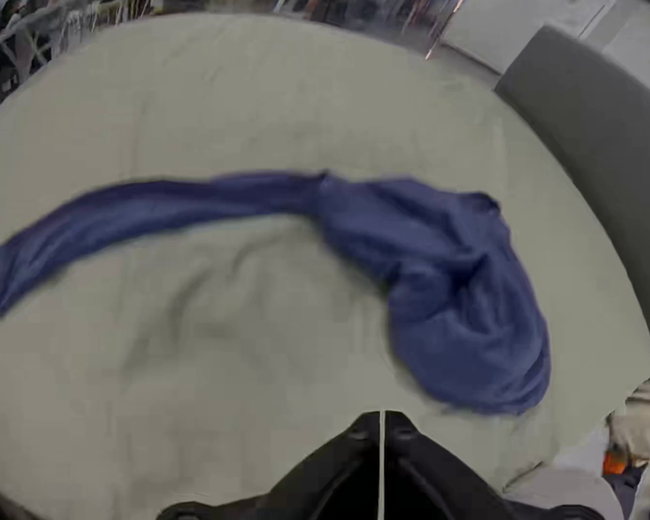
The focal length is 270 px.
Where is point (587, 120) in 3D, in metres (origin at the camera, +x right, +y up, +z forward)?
(0.903, 0.565, 0.600)

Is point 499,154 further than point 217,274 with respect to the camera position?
Yes

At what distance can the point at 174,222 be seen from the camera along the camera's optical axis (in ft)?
0.818

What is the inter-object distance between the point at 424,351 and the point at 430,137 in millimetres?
415

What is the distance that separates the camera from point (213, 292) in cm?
22.3

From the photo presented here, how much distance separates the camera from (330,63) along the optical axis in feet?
1.897

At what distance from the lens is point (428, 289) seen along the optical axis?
0.233 meters

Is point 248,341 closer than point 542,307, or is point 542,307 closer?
point 248,341

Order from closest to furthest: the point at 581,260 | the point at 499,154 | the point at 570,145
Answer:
the point at 581,260 < the point at 499,154 < the point at 570,145

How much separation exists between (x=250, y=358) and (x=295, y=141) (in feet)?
0.928

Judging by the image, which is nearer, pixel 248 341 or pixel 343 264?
pixel 248 341

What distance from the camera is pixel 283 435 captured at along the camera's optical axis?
0.175 metres

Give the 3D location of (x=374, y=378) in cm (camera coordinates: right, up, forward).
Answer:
(3.9, -9.8, 21.0)

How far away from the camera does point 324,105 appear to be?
17.21 inches

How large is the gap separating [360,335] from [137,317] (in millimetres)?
193

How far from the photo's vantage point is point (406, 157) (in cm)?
40.0

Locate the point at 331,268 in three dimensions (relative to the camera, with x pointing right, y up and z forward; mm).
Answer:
(6, -8, 260)

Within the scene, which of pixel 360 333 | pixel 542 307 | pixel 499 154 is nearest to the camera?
pixel 360 333

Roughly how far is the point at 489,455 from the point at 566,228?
1.782 feet

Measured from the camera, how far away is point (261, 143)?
1.118 ft

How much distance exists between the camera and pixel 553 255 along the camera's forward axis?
0.374 metres

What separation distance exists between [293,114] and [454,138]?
1.085 ft

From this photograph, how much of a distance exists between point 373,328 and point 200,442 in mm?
172
